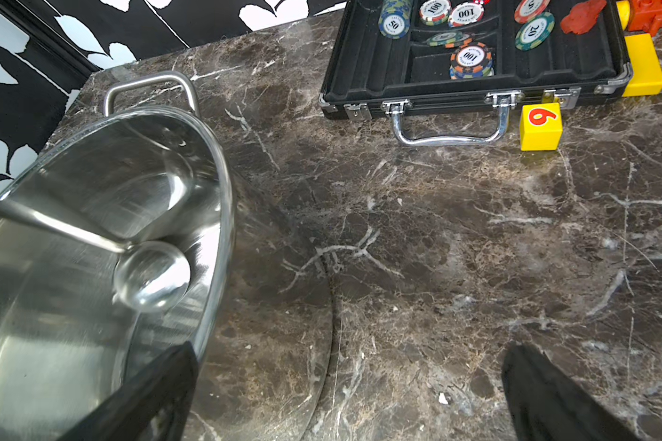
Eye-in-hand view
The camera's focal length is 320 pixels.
For the jaws to reach the yellow block at <542, 119>, they need to travel 0.16 m to the right, 0.01 m up and 0.19 m forward.
To line the gripper up with the pot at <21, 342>, it needs to move 0.26 m to the left.
The pot lies ahead of the gripper tips, along the gripper axis, by 0.10 m.
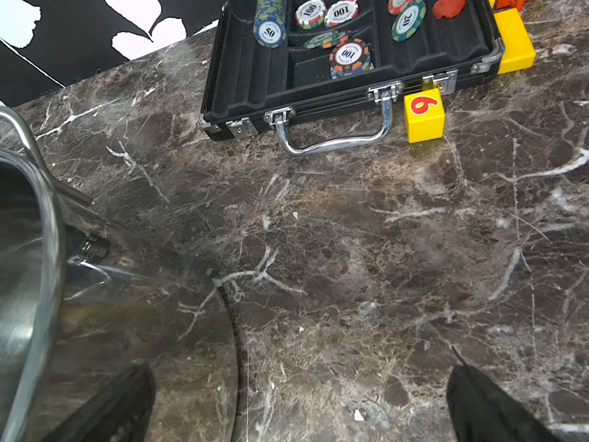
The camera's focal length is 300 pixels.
For the jaws to reach the yellow cube at <423, 104>, they need to travel 0.10 m to the right, 0.05 m up and 0.19 m forward.
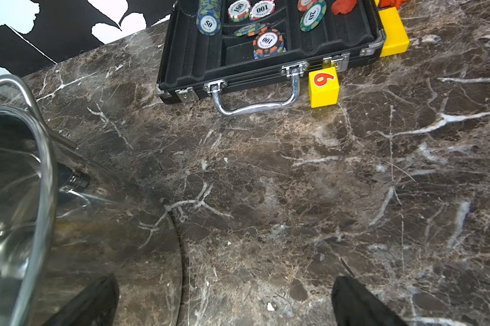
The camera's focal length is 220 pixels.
For the jaws to reach the black case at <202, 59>, they need to travel 0.03 m to the left, 0.06 m up and 0.30 m forward.
